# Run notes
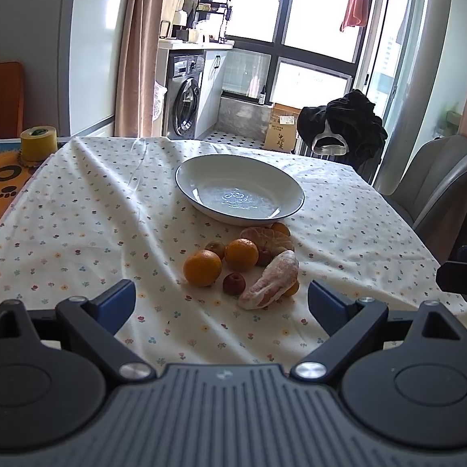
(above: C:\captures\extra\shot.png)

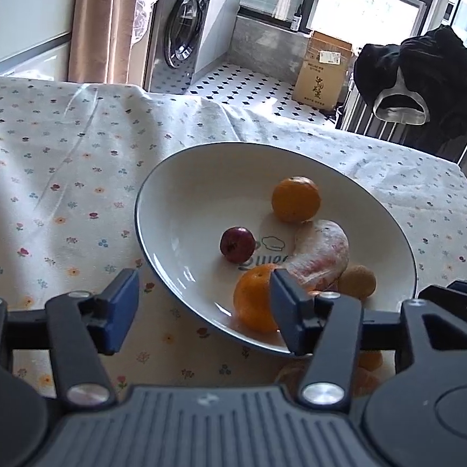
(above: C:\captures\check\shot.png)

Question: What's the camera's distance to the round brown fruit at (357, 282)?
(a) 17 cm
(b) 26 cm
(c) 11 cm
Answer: b

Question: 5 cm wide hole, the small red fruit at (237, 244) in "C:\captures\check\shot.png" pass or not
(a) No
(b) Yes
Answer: b

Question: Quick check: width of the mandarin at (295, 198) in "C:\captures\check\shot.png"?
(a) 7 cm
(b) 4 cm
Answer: b

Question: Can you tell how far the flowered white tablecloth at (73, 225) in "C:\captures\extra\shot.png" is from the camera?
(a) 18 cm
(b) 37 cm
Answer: b

